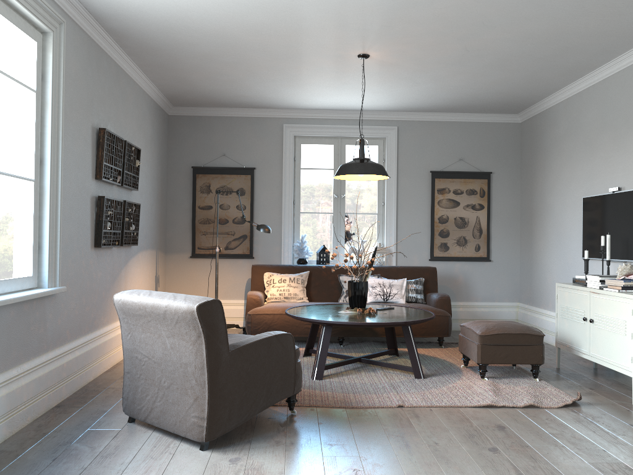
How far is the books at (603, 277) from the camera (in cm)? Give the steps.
Endpoints: (586, 277), (617, 276)
Physical span ≈ 24.8 cm
Apparent span = √((617 − 586)² + (277 − 276)²) = 31 px
Focal length ≈ 550 px
Distance = focal length × physical span / apparent span = 550 × 24.8 / 31 = 440.0 cm
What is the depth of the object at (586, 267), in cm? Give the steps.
Endpoints: (586, 249), (586, 284)
Physical span ≈ 29.4 cm
Apparent span = 284 − 249 = 35 px
Distance = focal length × physical span / apparent span = 550 × 29.4 / 35 = 462.0 cm
